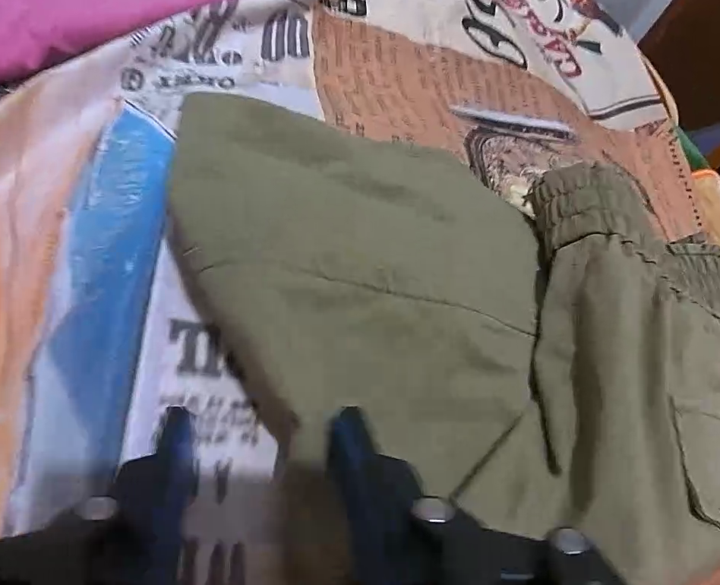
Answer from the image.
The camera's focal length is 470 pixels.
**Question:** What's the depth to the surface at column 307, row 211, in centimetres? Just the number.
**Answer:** 14.1

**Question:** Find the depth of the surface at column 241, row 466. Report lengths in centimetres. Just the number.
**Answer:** 11.5

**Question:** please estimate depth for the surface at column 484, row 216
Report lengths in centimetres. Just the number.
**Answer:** 18.2

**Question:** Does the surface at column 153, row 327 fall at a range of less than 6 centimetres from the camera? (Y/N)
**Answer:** N

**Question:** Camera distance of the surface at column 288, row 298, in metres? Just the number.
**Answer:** 0.129

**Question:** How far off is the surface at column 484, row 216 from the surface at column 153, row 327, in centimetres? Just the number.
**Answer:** 13.0

